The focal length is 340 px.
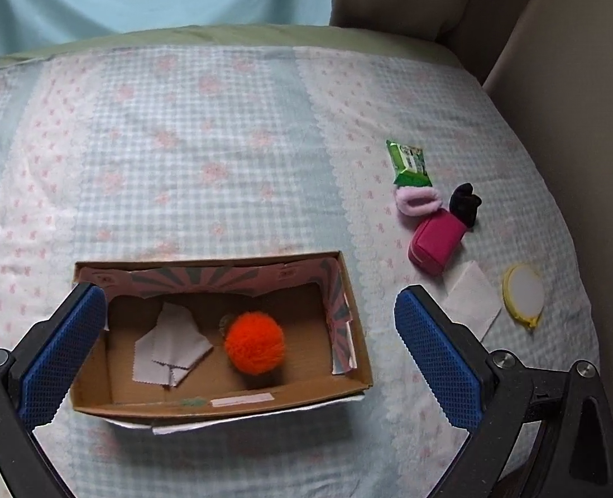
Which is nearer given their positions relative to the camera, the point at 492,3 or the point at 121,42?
the point at 121,42

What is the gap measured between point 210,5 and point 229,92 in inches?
18.48

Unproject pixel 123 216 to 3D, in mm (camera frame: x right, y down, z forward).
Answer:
(-278, -43, 470)

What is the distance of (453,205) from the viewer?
59.2 centimetres

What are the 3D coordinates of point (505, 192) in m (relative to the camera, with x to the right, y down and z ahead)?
(0.444, -0.103, 0.663)

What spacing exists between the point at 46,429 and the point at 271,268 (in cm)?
39.0

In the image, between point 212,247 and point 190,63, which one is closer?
point 212,247

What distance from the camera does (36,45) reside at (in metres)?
0.692

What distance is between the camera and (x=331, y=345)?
46.3 centimetres

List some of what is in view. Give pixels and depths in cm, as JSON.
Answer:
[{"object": "open cardboard box", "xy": [355, 338], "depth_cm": 38.7}, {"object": "orange pom-pom", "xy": [254, 343], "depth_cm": 38.9}, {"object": "white cloth", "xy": [171, 346], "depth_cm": 41.0}, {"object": "bed", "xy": [195, 125], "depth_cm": 56.3}]

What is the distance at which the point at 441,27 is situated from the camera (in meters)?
0.786

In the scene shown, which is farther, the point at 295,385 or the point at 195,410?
the point at 295,385

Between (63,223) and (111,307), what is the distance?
16.8 centimetres

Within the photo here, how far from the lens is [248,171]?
551mm

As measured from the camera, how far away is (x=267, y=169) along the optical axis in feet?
1.840

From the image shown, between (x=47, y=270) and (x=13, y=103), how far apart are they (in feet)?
1.383

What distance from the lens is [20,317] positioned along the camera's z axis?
0.370m

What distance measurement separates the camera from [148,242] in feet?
1.528
